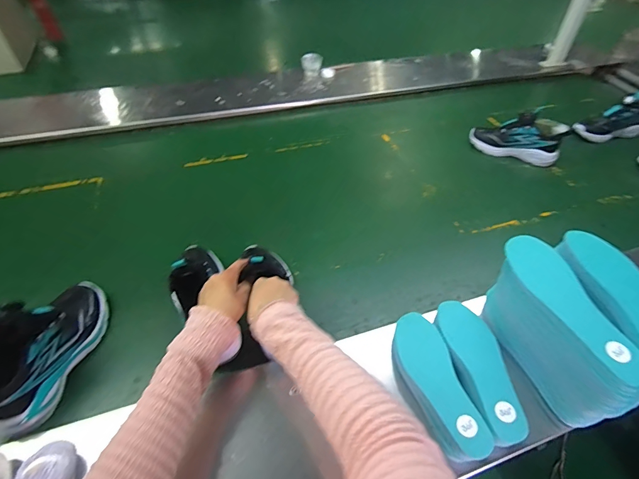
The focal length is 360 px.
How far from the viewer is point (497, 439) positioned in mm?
457

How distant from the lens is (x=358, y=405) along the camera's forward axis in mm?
341

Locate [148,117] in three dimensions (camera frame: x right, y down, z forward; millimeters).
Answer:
(-474, -343, 1068)

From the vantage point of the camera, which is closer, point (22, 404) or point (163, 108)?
point (22, 404)

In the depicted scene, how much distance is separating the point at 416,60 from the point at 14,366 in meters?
1.428

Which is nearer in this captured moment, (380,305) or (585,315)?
(585,315)

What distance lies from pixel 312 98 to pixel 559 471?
4.497 ft

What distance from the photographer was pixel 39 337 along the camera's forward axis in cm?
54.0

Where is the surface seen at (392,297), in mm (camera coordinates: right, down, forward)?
(141, 110, 679)

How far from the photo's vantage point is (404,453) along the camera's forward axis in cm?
28.1

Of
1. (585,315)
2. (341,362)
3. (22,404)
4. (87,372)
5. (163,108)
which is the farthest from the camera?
(163,108)

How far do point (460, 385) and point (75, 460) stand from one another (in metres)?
0.516

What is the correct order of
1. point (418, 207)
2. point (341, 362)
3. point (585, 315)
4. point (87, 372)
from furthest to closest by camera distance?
point (418, 207) > point (87, 372) > point (585, 315) > point (341, 362)

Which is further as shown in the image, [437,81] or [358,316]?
[437,81]

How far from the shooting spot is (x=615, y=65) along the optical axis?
4.368 feet

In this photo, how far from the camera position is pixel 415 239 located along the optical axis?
2.520ft

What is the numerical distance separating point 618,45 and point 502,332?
5.176 ft

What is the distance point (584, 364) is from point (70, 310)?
752mm

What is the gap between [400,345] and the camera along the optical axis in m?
0.569

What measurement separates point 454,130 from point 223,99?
697 millimetres

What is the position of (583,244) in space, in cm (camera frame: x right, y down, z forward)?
(41.6, 0.7, 53.6)

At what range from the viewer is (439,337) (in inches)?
21.84

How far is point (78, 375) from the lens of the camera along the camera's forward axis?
0.592 metres
